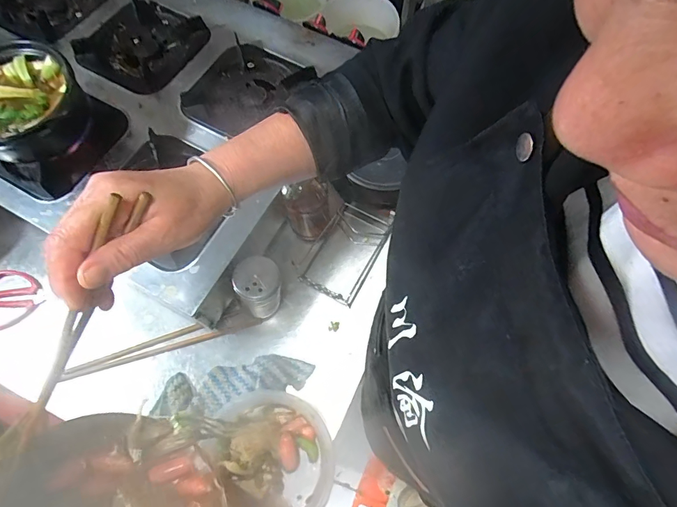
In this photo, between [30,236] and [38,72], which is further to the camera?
[30,236]

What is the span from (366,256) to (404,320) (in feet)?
1.33

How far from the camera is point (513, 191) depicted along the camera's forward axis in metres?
0.22

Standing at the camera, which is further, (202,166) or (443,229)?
(202,166)

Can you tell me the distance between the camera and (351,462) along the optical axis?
1.23 meters

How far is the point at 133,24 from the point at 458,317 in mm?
764

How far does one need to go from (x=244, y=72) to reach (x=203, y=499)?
59.7cm

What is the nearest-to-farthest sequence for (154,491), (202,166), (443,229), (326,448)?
(443,229) < (202,166) < (154,491) < (326,448)

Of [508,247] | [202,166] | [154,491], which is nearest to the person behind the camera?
[508,247]

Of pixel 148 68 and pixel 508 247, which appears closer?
pixel 508 247

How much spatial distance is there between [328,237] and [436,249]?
1.414 feet

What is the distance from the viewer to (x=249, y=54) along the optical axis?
2.227ft

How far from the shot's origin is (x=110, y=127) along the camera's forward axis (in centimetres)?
59.6

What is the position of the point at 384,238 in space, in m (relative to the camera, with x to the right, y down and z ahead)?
(0.075, -0.025, 0.662)

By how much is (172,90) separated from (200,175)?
0.44m

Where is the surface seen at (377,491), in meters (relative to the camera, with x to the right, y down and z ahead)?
(0.116, 0.716, 1.212)

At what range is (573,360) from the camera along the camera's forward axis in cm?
15.9

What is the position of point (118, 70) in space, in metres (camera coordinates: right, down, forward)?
(-0.370, -0.307, 0.676)

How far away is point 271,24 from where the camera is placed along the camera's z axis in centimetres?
68.4

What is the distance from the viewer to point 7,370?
1.985 ft

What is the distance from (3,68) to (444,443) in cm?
72.7

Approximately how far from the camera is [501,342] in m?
0.20

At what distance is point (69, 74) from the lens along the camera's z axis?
0.56 metres
